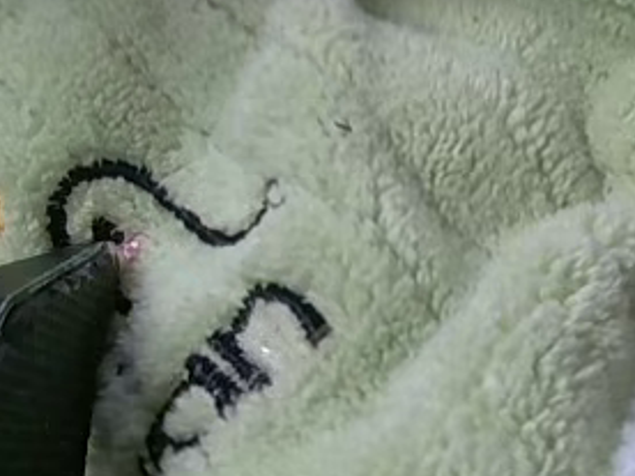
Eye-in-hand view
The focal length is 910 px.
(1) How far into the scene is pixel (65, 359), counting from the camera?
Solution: Approximately 85 mm.
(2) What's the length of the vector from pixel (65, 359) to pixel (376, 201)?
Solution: Approximately 33 mm.
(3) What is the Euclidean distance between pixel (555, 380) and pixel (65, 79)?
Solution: Approximately 64 mm.
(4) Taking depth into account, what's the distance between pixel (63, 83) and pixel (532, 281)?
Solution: Approximately 57 mm.
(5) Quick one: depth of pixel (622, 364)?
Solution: Approximately 82 mm.
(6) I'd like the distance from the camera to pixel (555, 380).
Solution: Approximately 79 mm.
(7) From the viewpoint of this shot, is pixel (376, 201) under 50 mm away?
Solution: Nope.
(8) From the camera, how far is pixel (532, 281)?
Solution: Approximately 84 mm.
